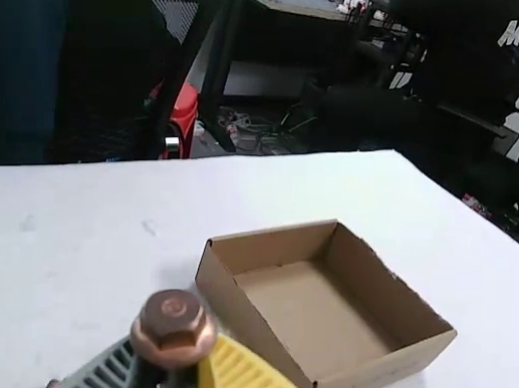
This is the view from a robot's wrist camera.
Operator: Before I do anything, I need to know how wide the copper bolt seen at column 174, row 333 is.
1. 39 millimeters
2. 18 millimeters
Robot: 2. 18 millimeters
Operator: Give an estimate of the distance between the copper bolt seen at column 174, row 333 and the cardboard box seen at column 303, row 295.
1. 177 millimeters
2. 96 millimeters
3. 597 millimeters
4. 325 millimeters
Robot: 4. 325 millimeters
Operator: How far does the copper bolt seen at column 174, row 333 lie from the point of view of this shot?
1. 169 millimeters
2. 464 millimeters
3. 280 millimeters
4. 102 millimeters
Robot: 4. 102 millimeters
